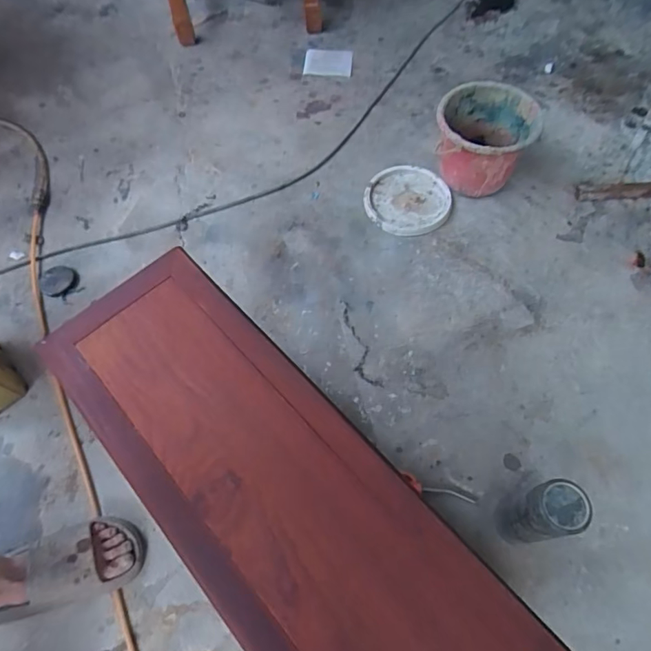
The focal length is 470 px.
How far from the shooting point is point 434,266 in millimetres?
1005

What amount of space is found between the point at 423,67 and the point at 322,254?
24.98 inches

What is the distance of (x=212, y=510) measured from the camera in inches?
19.60

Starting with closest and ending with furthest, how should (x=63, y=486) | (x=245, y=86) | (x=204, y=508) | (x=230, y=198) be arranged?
(x=204, y=508) → (x=63, y=486) → (x=230, y=198) → (x=245, y=86)

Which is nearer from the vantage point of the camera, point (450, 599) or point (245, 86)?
point (450, 599)

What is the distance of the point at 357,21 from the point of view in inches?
52.69

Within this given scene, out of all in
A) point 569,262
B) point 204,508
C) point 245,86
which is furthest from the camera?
point 245,86

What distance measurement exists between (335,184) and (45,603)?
0.966 metres

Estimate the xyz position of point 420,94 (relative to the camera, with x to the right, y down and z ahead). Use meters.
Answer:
(0.246, -0.597, 1.219)

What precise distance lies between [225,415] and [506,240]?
75.2 cm

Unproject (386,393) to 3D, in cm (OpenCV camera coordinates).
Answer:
(11.7, 13.0, 89.6)

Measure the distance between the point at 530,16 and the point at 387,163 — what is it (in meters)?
0.654

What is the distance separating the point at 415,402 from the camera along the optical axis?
0.883 m

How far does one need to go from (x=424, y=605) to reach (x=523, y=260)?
758mm

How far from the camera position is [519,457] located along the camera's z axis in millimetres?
828

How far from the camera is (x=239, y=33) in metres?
1.389

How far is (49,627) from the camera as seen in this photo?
745mm

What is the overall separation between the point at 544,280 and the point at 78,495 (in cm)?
98.4

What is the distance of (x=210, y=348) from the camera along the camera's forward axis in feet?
1.906

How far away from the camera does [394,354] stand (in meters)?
0.928

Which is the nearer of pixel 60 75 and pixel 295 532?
pixel 295 532

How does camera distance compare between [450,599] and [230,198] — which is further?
[230,198]

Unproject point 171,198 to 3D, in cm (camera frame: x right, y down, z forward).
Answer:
(-36.9, -30.3, 113.4)
